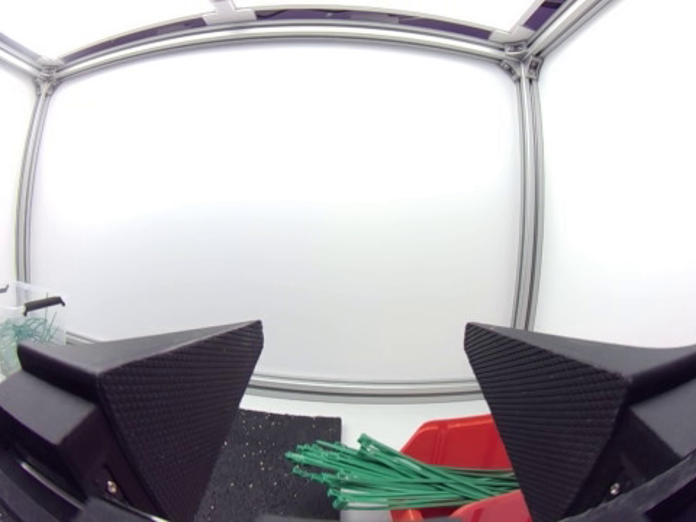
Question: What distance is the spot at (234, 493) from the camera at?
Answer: roughly 313 millimetres

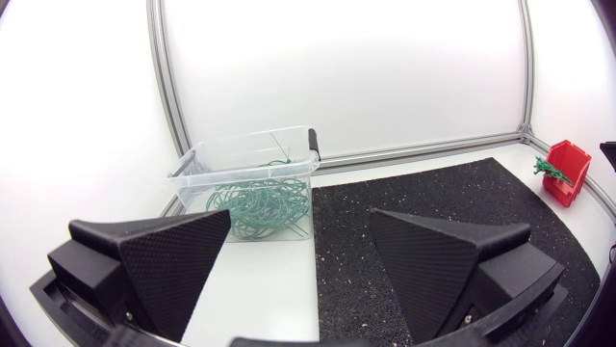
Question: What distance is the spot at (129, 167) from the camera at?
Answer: roughly 384 millimetres

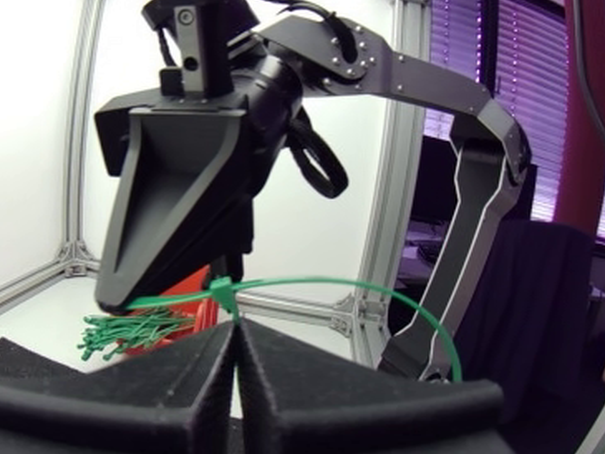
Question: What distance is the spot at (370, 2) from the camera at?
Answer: roughly 704 millimetres

